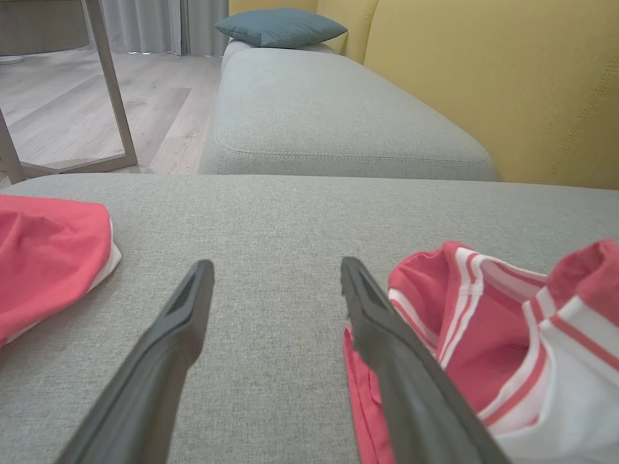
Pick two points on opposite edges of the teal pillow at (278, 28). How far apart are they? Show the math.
Actual span: about 63.9 cm
Edges: (216, 28), (345, 28)
Apparent span = 345 - 216 = 129 px
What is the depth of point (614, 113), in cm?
48.3
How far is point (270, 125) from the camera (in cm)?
58.6
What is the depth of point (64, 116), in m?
1.584
